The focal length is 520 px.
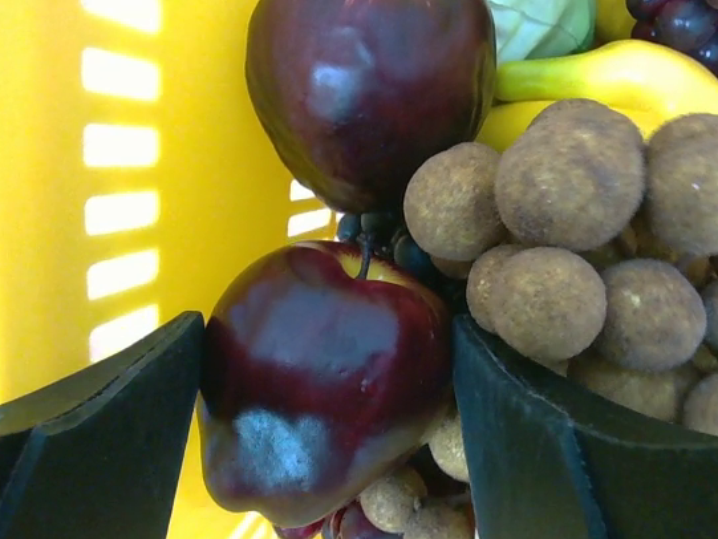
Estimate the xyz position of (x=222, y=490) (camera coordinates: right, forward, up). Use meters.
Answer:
(-0.035, 0.131, -0.056)

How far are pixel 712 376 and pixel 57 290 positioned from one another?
0.445 feet

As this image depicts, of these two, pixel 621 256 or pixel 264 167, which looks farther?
pixel 264 167

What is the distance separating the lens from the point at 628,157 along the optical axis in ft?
0.33

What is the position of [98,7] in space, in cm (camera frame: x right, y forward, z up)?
(-5.5, 10.5, 5.5)

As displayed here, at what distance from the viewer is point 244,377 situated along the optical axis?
127 millimetres

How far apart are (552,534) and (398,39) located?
11.5cm

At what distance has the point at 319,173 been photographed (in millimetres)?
159

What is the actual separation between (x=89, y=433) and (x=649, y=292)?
0.10 m

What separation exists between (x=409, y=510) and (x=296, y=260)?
0.09 meters

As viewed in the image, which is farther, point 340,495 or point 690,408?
point 340,495

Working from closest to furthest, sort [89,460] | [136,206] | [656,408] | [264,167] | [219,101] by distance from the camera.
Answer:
1. [89,460]
2. [656,408]
3. [136,206]
4. [219,101]
5. [264,167]

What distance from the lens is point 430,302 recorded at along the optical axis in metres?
0.14

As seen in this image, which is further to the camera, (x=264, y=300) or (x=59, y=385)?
(x=264, y=300)

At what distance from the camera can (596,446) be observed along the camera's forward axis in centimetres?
6.4

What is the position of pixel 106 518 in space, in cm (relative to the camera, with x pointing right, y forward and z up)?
(-4.3, 8.8, -4.3)

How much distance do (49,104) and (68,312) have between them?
0.146ft

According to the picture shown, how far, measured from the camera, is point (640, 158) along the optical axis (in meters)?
0.10

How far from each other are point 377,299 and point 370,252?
20 millimetres

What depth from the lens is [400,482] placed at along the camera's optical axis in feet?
0.54

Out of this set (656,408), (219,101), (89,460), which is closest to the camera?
(89,460)

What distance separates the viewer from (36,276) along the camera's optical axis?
104mm

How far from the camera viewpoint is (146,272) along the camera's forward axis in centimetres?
13.3
